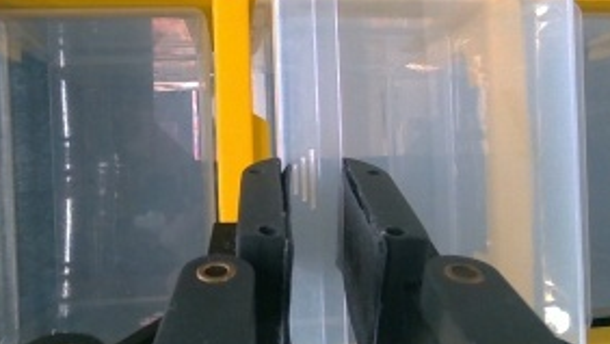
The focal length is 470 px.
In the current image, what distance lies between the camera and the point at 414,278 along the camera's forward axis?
0.08m

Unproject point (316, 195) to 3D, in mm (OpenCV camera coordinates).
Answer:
(2, 5, 92)

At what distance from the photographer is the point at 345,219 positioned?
9.3 centimetres

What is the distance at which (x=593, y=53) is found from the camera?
7.25 inches

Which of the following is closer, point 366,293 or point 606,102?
point 366,293

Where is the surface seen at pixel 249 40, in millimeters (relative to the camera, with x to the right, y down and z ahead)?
(-19, -44, 155)

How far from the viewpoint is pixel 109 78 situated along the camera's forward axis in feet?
0.52

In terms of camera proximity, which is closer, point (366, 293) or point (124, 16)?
point (366, 293)

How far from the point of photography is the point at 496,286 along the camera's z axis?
73mm

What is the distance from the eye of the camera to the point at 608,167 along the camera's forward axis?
0.614ft

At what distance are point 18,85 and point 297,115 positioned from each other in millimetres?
111

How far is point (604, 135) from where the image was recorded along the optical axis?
0.612ft

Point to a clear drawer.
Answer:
[442, 128]

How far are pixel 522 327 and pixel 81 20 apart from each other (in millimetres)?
154

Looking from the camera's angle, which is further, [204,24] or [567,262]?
[204,24]

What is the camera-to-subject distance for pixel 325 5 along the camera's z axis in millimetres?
93

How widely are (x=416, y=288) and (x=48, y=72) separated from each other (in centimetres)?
14.2
